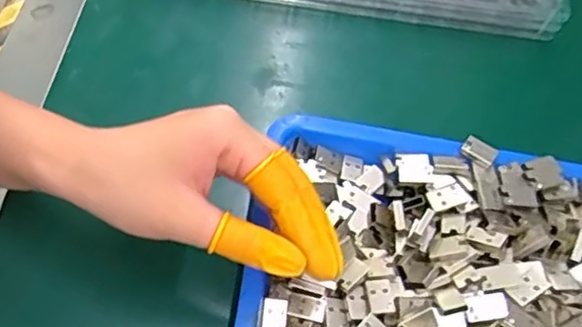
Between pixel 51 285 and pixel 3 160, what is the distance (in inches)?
3.15

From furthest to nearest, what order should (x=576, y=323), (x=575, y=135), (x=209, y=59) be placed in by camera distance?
(x=575, y=135) → (x=209, y=59) → (x=576, y=323)

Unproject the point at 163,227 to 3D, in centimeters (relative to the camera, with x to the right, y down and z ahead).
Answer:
(-5.8, 2.9, 26.8)

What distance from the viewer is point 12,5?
1.379 metres

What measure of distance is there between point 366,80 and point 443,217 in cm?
13.4

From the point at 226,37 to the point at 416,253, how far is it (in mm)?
200

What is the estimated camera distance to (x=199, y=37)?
43.7 centimetres

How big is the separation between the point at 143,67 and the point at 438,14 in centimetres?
20.8

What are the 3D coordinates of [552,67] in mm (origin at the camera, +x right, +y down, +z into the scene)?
(174, -66, 487)

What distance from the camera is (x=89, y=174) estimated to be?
0.875 feet

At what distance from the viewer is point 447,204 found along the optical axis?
0.356 m

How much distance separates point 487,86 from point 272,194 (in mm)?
244

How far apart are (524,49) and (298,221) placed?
0.275m

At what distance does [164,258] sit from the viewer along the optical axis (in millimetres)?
344

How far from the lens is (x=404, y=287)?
0.331 m

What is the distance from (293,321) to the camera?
0.318 m

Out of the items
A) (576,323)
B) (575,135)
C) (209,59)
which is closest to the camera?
(576,323)

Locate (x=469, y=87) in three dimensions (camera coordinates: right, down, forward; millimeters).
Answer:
(116, -52, 466)

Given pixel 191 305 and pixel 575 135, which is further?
pixel 575 135

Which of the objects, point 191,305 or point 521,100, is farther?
point 521,100

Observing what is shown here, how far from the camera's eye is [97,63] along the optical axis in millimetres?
396

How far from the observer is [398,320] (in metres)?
0.321
